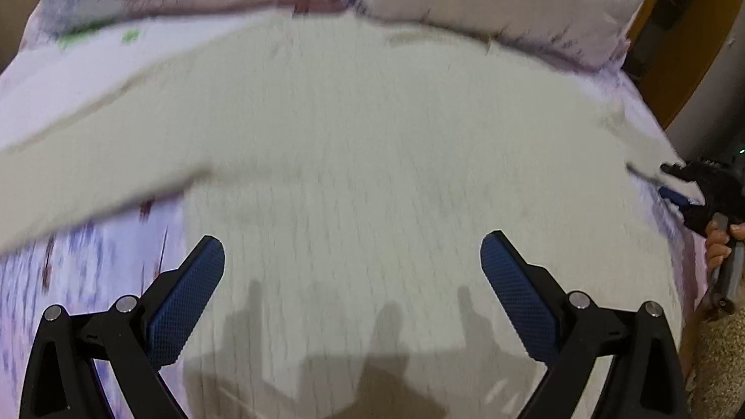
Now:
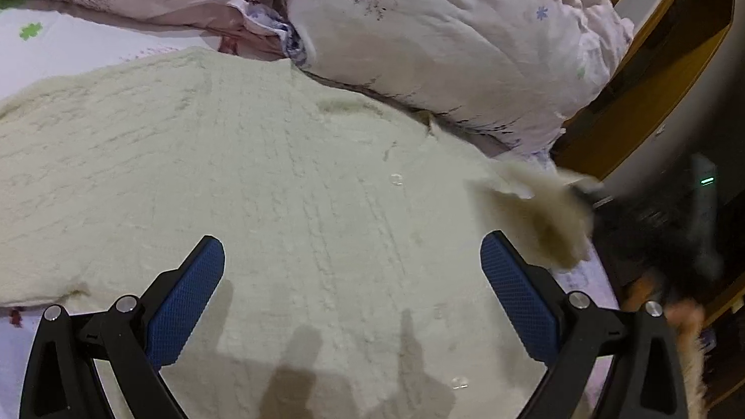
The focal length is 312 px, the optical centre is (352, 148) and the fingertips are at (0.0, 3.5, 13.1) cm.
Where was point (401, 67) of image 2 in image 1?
out of view
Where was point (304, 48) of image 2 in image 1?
out of view
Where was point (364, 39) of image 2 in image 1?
out of view
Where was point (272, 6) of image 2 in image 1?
out of view
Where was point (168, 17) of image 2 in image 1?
[245, 1]
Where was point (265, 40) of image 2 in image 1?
[329, 2]
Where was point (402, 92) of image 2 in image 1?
[455, 19]
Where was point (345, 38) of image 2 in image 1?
out of view
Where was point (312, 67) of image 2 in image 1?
[373, 11]
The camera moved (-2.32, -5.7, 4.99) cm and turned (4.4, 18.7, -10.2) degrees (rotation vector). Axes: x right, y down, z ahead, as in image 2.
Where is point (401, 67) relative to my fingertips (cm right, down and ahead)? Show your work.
Same point in image 1: out of view, so can't triangulate
Depth by eye ≈ 30.4 cm
Right of the camera ≈ 5.0 cm
Down from the camera ≈ -8.3 cm
Offset = (right, down, depth) - fingertips = (5.0, -8.3, 30.4) - (0.0, 3.5, 13.1) = (5.0, -11.8, 17.3) cm
Would closing now pinch that exact spot? no
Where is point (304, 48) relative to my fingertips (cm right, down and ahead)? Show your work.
Same point in image 1: out of view, so can't triangulate
Depth by eye ≈ 29.0 cm
Right of the camera ≈ -4.7 cm
Down from the camera ≈ -9.8 cm
Offset = (right, down, depth) - fingertips = (-4.7, -9.8, 29.0) - (0.0, 3.5, 13.1) = (-4.7, -13.3, 15.9) cm
Would closing now pinch that exact spot? no
